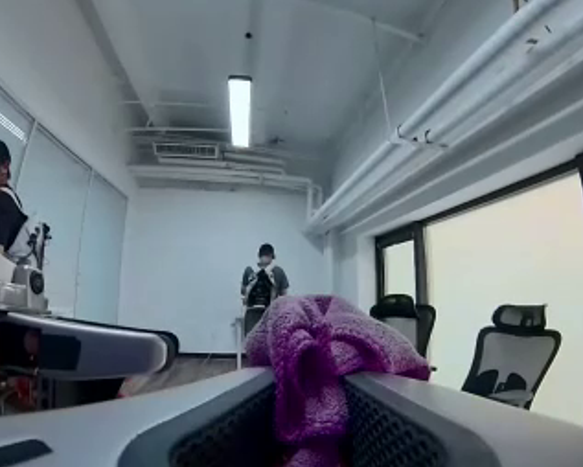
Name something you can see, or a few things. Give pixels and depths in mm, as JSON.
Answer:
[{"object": "cloth", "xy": [319, 403], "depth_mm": 86}]

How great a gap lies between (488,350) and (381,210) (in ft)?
5.914

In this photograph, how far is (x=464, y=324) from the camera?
1.888 meters

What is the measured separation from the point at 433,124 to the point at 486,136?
365 millimetres

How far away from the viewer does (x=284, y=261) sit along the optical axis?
4.239 metres

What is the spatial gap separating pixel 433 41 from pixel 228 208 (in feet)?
11.362

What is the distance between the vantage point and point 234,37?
2304mm

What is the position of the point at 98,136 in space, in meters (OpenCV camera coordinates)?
(-2.232, -1.105, 2.803)

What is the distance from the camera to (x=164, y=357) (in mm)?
150

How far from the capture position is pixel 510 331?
1.245m

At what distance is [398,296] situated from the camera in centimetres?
188.5

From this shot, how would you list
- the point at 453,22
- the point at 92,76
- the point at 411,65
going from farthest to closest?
the point at 92,76 → the point at 411,65 → the point at 453,22

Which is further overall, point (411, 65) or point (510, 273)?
point (411, 65)

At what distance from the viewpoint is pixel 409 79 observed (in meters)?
2.093

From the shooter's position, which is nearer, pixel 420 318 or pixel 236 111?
pixel 420 318

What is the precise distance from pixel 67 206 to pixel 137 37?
180.2cm

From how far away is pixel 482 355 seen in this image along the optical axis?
4.326 ft

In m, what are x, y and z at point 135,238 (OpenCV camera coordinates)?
(-2.360, 0.065, 3.949)
